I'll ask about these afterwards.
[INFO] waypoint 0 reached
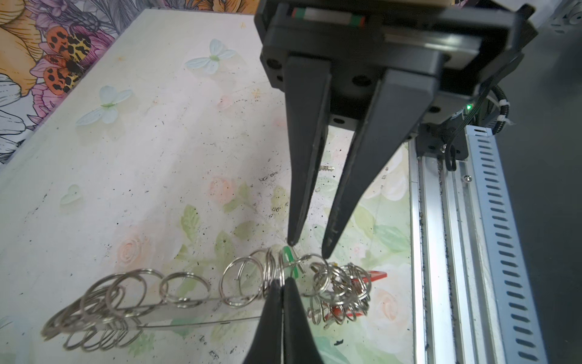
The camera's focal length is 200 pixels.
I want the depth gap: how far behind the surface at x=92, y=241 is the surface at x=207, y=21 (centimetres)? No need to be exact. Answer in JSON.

{"answer_cm": 23}

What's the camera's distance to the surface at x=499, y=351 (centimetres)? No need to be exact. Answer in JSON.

{"answer_cm": 22}

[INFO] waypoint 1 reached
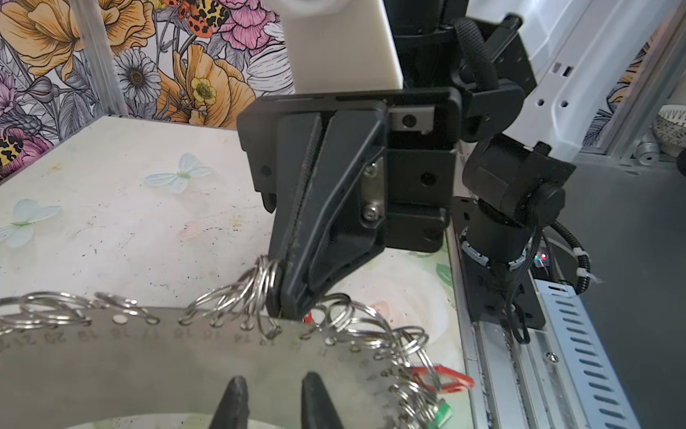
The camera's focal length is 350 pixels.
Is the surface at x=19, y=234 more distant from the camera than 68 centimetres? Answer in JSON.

{"answer": false}

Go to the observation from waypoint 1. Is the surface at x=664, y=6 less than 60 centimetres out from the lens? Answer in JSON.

{"answer": true}

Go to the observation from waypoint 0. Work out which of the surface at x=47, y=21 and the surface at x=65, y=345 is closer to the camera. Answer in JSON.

{"answer": "surface at x=65, y=345"}

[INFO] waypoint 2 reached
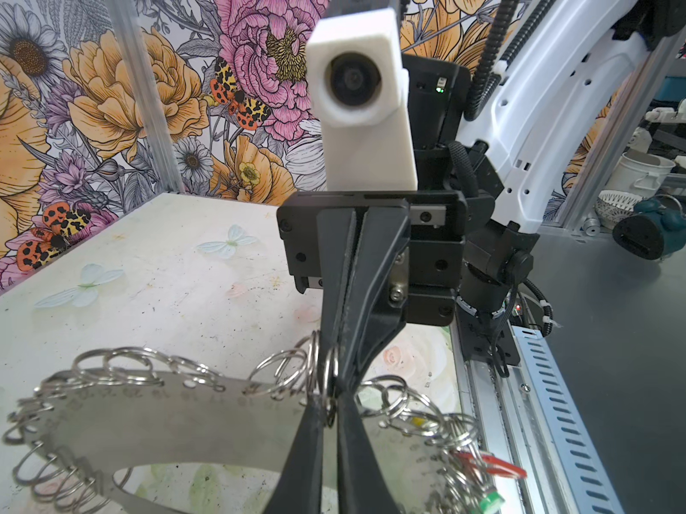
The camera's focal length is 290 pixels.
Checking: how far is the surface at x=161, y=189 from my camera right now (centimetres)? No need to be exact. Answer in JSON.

{"answer_cm": 79}

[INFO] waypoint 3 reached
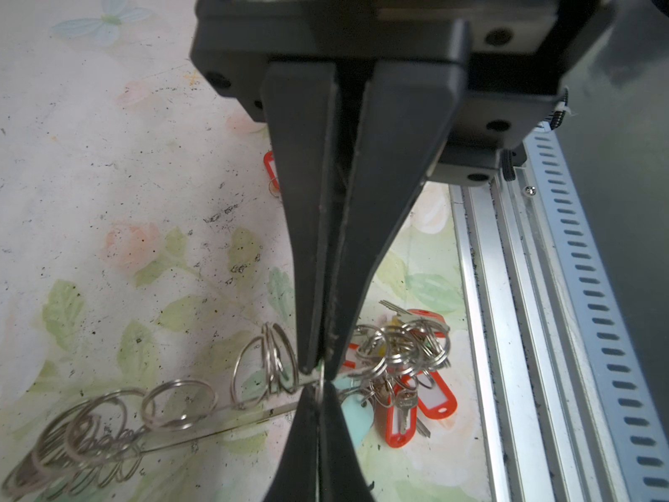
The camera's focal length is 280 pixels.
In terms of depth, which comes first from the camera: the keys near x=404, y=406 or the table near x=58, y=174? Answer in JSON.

{"answer": "keys"}

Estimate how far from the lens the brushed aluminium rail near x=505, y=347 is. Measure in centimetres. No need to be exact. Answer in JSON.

{"answer_cm": 23}

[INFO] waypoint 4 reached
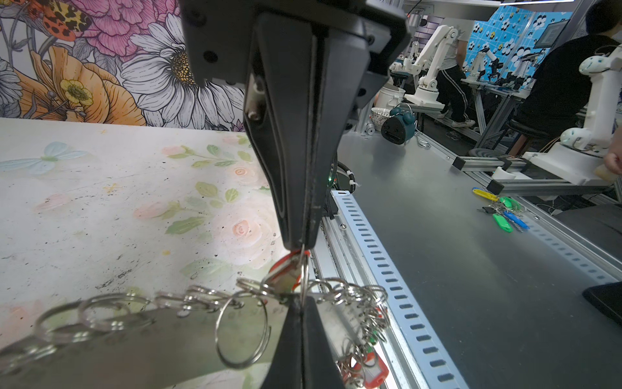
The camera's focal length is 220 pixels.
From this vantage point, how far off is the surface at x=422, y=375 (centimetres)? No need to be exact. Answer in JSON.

{"answer_cm": 21}

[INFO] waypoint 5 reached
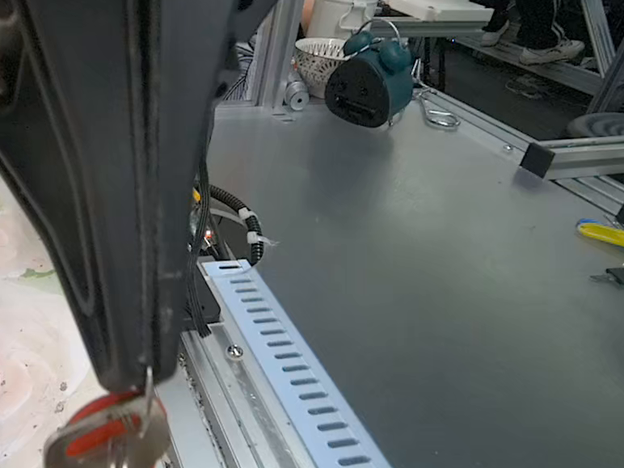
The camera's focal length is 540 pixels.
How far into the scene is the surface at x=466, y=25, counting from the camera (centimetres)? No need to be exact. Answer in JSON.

{"answer_cm": 129}

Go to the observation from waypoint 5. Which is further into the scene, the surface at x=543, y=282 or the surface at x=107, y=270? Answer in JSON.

{"answer": "surface at x=543, y=282"}

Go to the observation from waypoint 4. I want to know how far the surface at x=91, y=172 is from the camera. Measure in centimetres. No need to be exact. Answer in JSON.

{"answer_cm": 37}

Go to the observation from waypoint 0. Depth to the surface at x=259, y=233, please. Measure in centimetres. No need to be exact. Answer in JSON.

{"answer_cm": 29}

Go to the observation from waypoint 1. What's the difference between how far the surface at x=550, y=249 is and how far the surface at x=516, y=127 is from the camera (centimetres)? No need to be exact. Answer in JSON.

{"answer_cm": 14}

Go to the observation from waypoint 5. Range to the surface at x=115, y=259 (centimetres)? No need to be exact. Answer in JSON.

{"answer_cm": 8}

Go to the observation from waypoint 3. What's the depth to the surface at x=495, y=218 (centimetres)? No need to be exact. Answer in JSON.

{"answer_cm": 28}

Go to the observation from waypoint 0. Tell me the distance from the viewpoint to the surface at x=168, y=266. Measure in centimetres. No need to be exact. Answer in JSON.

{"answer_cm": 28}

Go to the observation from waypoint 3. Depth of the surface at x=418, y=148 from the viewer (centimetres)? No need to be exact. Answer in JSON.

{"answer_cm": 6}

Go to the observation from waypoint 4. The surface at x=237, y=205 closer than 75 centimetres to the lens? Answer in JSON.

{"answer": true}

